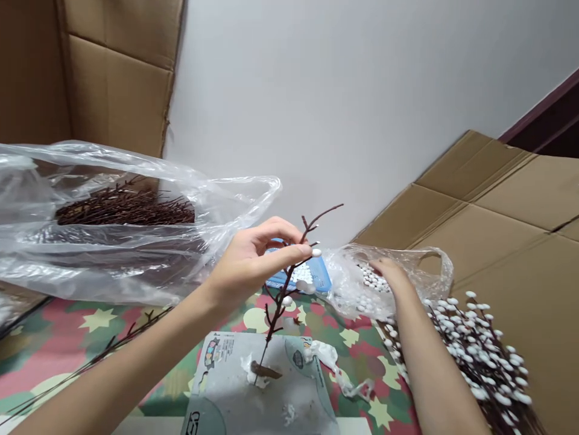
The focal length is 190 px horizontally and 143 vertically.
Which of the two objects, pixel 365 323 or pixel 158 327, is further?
pixel 365 323

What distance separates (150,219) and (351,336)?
0.541 metres

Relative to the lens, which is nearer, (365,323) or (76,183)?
(76,183)

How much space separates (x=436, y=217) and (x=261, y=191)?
20.70 inches

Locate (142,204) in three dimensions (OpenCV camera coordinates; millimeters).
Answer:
(-355, -42, 430)

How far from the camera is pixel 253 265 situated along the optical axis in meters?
0.137

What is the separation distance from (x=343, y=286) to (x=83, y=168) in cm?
68.2

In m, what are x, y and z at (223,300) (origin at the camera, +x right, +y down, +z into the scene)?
(-0.052, 0.086, 0.145)

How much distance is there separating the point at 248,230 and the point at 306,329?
0.372 m

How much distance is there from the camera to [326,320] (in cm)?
44.0

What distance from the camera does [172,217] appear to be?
1.301 feet

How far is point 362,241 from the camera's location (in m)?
0.626

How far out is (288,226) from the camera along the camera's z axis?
0.597 feet

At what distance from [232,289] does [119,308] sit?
321 millimetres

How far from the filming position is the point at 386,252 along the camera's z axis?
611mm

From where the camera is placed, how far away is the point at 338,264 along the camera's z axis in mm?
559

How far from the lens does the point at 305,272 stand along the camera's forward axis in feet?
1.782

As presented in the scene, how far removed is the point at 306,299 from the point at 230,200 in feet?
1.196

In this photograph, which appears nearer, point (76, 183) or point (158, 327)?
point (158, 327)

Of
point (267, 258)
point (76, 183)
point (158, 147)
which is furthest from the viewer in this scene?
point (158, 147)

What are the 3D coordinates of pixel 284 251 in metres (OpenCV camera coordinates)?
(-0.004, 0.034, 0.145)

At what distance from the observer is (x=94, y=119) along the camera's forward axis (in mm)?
337

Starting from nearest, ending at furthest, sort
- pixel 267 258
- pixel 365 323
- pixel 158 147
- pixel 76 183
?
pixel 267 258 < pixel 76 183 < pixel 158 147 < pixel 365 323
